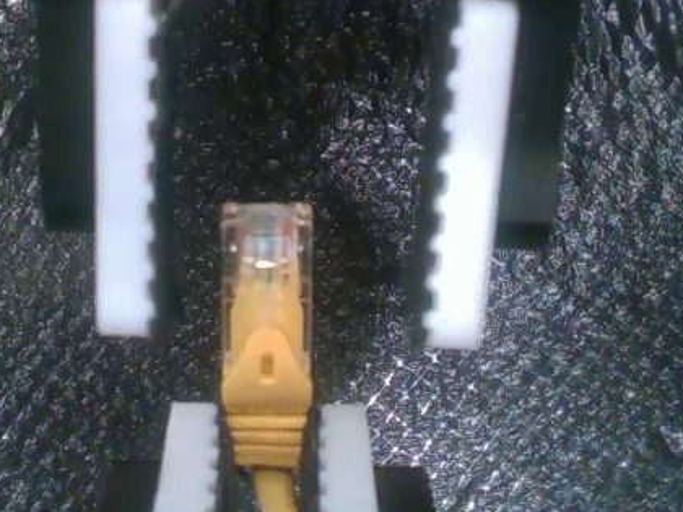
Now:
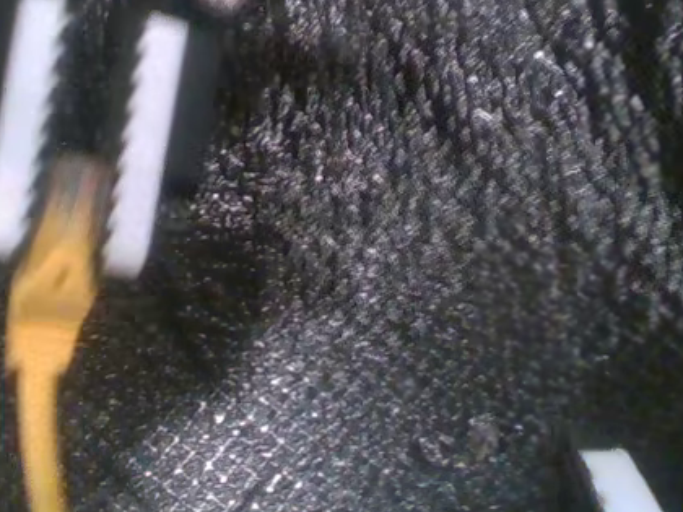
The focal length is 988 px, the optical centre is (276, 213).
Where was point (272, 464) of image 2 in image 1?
[487, 458]
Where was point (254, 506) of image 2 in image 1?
[470, 505]
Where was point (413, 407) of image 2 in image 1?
[651, 390]
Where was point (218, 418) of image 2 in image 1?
[422, 409]
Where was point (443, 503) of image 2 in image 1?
out of view
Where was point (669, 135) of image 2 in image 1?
out of view
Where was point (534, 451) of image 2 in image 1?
out of view
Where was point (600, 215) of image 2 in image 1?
out of view
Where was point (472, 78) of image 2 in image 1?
out of view
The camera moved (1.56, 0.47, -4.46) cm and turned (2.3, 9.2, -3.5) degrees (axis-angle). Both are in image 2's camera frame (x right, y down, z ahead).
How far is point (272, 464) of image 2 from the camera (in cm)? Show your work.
In image 1: (487, 458)
Lens distortion: small
Without the rotation = (487, 458) rotated by (-2.3, -9.2, 3.5) degrees = (310, 503)
Disparity in y = 503 - 464 = 39 px
Pixels from centre = 503 - 213 = 290 px
Depth = (focal length * move down - pixels from centre * move ahead) / disparity = (988 * 0.47 - 290 * (-4.46)) / 39 = (464.36 - (-1293.4)) / 39 = 1757.76 / 39 = 45.1 cm
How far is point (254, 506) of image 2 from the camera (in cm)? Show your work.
In image 1: (470, 505)
Lens distortion: small
Without the rotation = (470, 505) rotated by (-2.3, -9.2, 3.5) degrees = (291, 550)
Disparity in y = 550 - 506 = 44 px
Pixels from centre = 550 - 213 = 337 px
Depth = (focal length * move down - pixels from centre * move ahead) / disparity = (988 * 0.47 - 337 * (-4.46)) / 44 = (464.36 - (-1503.02)) / 44 = 1967.38 / 44 = 44.7 cm
